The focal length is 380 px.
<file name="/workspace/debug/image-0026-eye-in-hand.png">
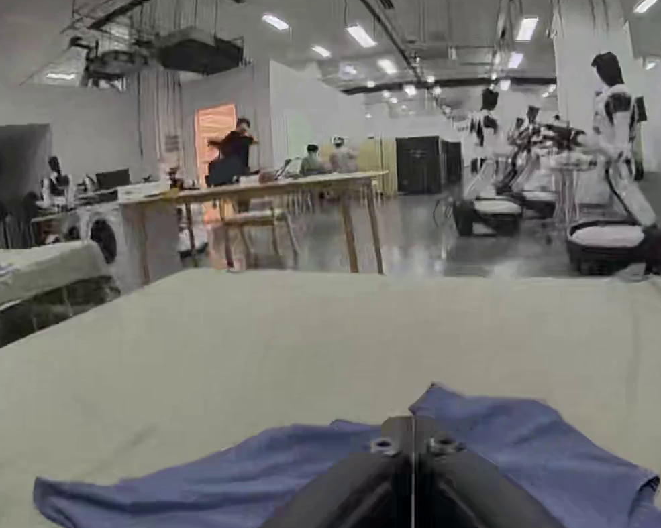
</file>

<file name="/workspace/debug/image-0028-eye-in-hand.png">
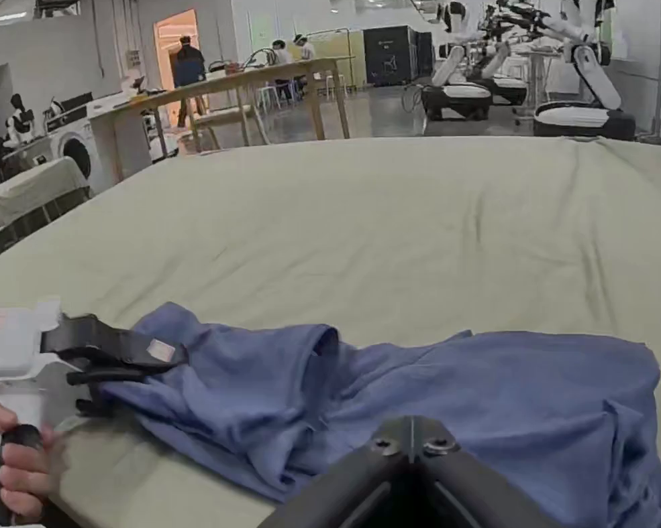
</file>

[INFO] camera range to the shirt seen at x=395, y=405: 25.1 cm
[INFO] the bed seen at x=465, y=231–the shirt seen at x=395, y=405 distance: 32.4 cm
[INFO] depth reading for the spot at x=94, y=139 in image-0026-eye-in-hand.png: 648.1 cm
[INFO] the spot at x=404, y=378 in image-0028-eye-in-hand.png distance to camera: 25.8 cm
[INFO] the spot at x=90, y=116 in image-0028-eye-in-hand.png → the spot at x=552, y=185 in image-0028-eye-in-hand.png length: 283.0 cm
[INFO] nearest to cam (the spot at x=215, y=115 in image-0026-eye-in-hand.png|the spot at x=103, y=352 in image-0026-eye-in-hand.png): The spot at x=103, y=352 in image-0026-eye-in-hand.png
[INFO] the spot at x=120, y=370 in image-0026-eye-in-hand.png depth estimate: 68.4 cm
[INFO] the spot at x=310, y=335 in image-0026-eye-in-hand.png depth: 76.7 cm
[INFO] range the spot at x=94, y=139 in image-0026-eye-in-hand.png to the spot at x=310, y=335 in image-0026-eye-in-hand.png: 781.1 cm
